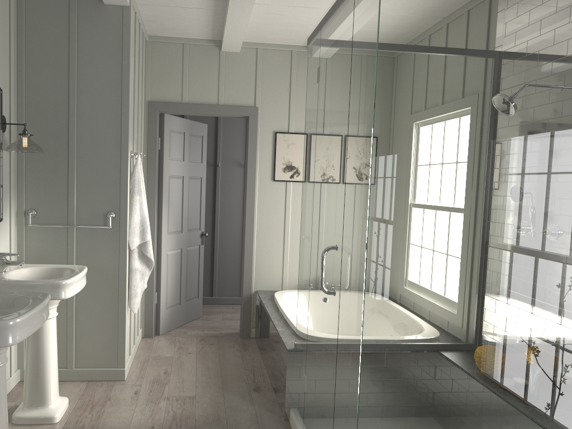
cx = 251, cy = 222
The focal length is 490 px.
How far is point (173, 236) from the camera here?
4.83m

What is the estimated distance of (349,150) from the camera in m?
2.08

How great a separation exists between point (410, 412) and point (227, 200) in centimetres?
427

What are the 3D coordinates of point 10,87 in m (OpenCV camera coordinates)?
(-1.59, -0.89, 3.26)

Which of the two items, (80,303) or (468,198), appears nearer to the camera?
(468,198)

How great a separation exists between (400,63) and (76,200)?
2.51m

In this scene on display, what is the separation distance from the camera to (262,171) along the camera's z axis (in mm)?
4663

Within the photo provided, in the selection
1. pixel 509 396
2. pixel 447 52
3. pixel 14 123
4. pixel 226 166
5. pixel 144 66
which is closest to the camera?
pixel 447 52

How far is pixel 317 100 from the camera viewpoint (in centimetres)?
268

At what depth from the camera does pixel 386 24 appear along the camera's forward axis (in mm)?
1777

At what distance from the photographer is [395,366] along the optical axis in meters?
1.88

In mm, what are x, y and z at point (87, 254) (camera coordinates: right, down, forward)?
(-1180, 232, 3552)

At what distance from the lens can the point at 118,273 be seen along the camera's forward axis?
3.58 meters

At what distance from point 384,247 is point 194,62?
3258 mm

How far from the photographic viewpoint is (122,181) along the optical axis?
139 inches

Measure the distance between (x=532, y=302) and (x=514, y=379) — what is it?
0.31m

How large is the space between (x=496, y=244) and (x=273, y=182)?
2923mm

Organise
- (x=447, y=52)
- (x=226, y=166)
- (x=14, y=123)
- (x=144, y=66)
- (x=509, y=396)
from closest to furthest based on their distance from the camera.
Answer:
(x=447, y=52)
(x=509, y=396)
(x=14, y=123)
(x=144, y=66)
(x=226, y=166)

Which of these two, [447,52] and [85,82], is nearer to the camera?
[447,52]

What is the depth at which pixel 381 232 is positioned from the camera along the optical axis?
1.84m

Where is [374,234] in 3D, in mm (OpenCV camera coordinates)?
(458, 47, 1835)

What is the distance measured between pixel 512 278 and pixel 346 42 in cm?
120
